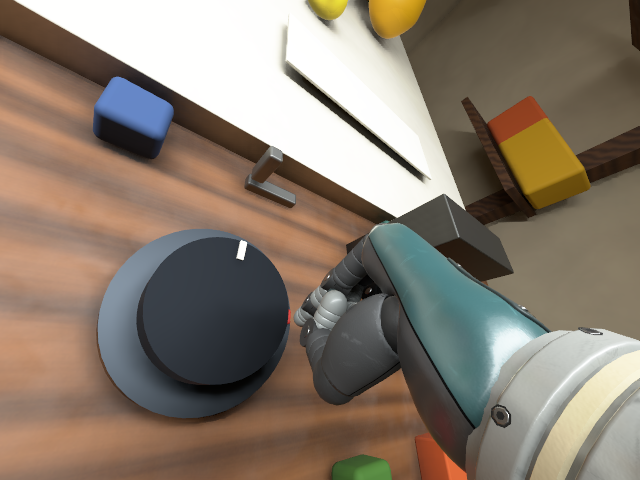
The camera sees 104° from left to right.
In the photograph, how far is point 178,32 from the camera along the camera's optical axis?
0.282m

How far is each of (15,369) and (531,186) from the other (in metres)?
1.588

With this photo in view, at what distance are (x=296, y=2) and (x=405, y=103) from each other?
453mm

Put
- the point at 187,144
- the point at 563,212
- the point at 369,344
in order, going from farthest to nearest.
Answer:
the point at 563,212, the point at 187,144, the point at 369,344

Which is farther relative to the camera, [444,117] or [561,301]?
[444,117]

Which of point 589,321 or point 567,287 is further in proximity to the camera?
point 567,287

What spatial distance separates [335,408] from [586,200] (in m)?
1.756

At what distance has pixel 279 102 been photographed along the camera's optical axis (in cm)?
35.9

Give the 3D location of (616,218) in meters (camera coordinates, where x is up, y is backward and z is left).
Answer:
(0.103, -1.202, -1.421)

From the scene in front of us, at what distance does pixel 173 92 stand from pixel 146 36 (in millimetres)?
64

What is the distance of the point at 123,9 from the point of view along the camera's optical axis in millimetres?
246

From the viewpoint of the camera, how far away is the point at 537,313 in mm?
1323

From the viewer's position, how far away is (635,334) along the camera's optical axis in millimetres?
1063

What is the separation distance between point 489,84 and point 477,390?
8.359ft

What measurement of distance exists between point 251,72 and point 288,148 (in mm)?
121

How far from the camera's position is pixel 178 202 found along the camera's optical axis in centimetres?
24.7

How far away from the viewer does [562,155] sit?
1.115 metres

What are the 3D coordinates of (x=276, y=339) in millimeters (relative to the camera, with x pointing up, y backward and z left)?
(-82, -207, 36)

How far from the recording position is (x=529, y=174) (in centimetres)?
119.3

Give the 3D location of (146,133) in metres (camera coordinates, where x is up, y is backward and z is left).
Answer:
(0.092, -0.216, 0.149)

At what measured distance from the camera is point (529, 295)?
1370 millimetres

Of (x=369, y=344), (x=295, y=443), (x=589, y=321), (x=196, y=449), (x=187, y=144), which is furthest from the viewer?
(x=589, y=321)

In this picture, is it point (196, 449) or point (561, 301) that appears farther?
point (561, 301)
